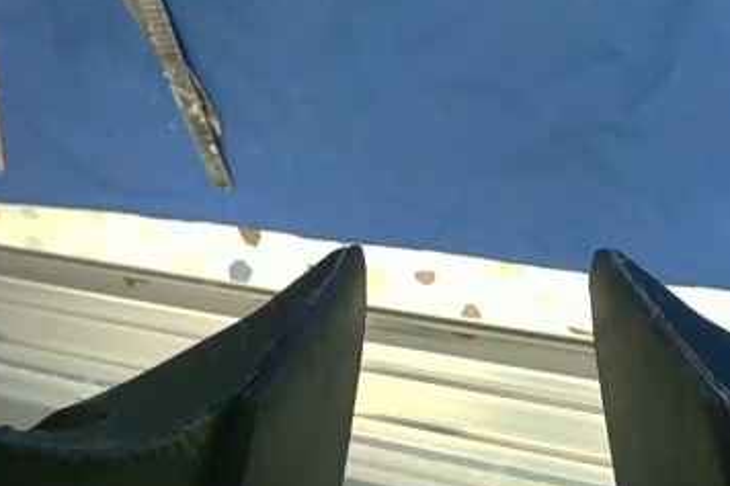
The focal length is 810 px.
- fingertips to the tweezers at column 142, row 11 along approach axis: 16.1 centimetres
